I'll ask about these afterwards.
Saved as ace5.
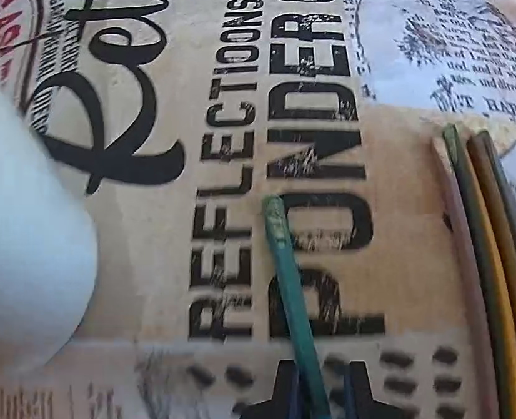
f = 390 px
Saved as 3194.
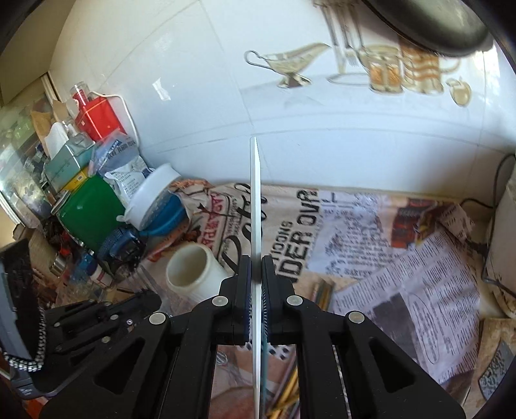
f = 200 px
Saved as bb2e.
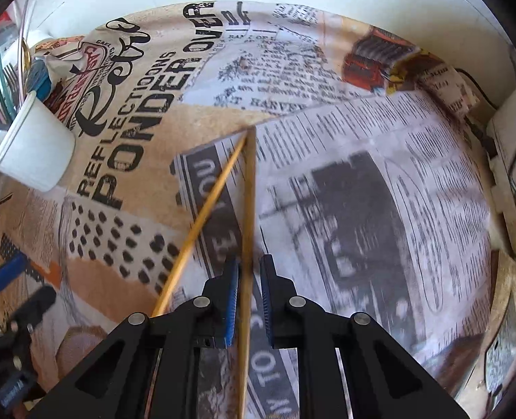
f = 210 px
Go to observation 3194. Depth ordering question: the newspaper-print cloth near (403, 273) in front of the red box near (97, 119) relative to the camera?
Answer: Yes.
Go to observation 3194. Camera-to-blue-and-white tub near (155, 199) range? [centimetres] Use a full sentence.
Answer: The z-distance from the camera to the blue-and-white tub near (155, 199) is 40.2 cm.
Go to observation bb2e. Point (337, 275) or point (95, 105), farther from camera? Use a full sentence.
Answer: Of point (337, 275) and point (95, 105), the one farther from the camera is point (95, 105).
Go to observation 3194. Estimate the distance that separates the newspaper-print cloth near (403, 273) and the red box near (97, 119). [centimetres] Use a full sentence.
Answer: The segment joining the newspaper-print cloth near (403, 273) and the red box near (97, 119) has a length of 79.9 cm.
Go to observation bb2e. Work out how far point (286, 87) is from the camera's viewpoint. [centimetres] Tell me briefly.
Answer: The camera is separated from point (286, 87) by 16.6 cm.
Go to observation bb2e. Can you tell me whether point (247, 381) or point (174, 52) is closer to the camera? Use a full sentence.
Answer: Of point (247, 381) and point (174, 52), the one in front from the camera's view is point (247, 381).
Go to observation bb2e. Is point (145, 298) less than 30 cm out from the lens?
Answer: Yes.
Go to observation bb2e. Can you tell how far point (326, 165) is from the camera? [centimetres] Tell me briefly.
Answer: Point (326, 165) has a depth from the camera of 14.2 cm.
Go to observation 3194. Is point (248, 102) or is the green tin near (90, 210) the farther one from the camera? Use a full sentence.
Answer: From the camera's viewpoint, the farther of point (248, 102) and the green tin near (90, 210) is the green tin near (90, 210).
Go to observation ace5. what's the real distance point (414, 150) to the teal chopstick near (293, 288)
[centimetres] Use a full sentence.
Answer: Measured in 3D, the distance from point (414, 150) to the teal chopstick near (293, 288) is 8.4 cm.
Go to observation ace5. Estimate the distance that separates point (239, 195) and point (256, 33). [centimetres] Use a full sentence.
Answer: The direct distance between point (239, 195) and point (256, 33) works out to 10.9 cm.
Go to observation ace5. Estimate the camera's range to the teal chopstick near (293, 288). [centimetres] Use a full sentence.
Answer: The teal chopstick near (293, 288) lies at roughly 13.0 cm from the camera.
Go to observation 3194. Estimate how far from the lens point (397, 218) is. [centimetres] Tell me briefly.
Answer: From the lens, point (397, 218) is about 31.7 cm away.
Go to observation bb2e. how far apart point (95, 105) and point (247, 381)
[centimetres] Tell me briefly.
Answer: The straight-line distance between point (95, 105) and point (247, 381) is 32.3 cm.
